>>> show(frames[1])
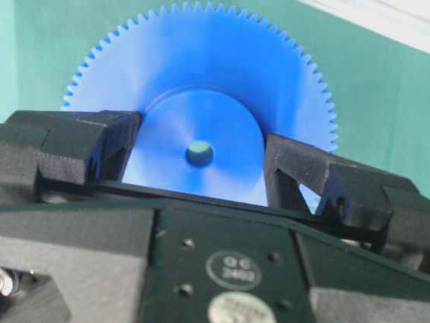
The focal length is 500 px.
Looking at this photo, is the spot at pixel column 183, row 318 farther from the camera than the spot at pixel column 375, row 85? nope
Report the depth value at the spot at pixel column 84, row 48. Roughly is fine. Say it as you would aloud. thirty centimetres
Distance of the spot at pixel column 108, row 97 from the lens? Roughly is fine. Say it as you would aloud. eighteen centimetres
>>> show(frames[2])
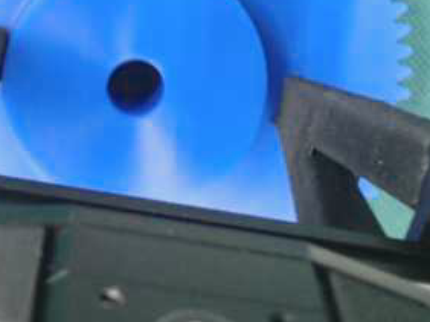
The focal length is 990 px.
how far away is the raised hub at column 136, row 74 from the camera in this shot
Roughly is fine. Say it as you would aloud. twenty-one centimetres
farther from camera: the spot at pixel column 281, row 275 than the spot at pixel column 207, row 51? nope
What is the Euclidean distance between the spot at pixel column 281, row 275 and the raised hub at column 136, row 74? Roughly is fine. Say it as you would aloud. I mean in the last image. eleven centimetres
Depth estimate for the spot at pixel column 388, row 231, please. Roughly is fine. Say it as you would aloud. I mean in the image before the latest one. twelve centimetres
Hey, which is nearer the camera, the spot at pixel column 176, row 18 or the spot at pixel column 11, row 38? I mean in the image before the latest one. the spot at pixel column 176, row 18
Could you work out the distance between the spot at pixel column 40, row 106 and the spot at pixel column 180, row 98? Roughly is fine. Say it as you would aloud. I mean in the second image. three centimetres
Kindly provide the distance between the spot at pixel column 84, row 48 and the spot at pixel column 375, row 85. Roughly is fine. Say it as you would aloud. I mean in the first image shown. nineteen centimetres
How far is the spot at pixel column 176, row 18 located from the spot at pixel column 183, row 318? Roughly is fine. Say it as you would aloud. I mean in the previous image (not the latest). thirteen centimetres
